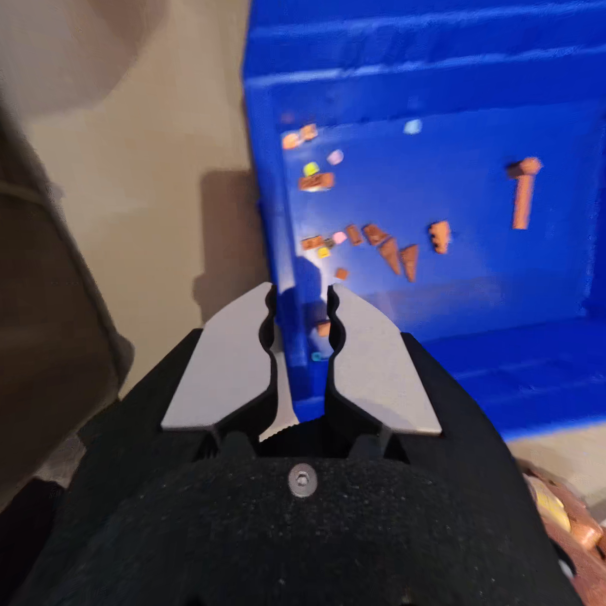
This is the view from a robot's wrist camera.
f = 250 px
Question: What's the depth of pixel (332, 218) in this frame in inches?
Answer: approximately 8.1 in

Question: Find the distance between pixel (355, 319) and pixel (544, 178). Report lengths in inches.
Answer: approximately 9.3 in

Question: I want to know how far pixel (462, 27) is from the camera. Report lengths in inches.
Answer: approximately 4.7 in

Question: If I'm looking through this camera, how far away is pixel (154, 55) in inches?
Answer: approximately 6.8 in

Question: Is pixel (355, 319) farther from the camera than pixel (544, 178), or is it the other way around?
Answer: pixel (544, 178)

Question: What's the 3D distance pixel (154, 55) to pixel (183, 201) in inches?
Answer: approximately 3.7 in

